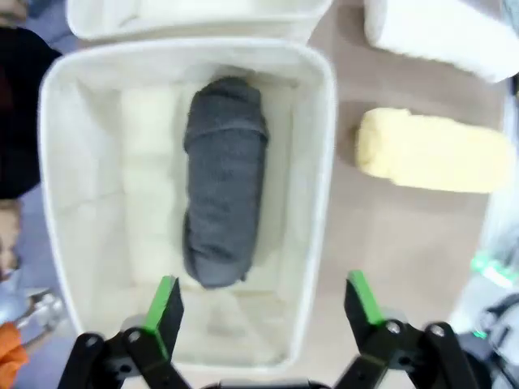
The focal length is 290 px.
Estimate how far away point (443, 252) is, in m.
0.375
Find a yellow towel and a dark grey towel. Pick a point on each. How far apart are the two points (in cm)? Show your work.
Yellow towel: pixel (411, 150), depth ≈ 26.3 cm
Dark grey towel: pixel (225, 141), depth ≈ 25.2 cm
Gap in the image plane ≈ 18.1 cm
Depth gap = 26.3 - 25.2 = 1.1 cm
Total distance = √(gap in the image plane² + depth gap²) = √(18.1² + 1.1²) = 18.1 cm
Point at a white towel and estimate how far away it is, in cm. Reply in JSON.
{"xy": [439, 30], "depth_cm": 22.3}
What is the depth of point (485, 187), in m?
0.287
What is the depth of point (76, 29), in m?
0.181
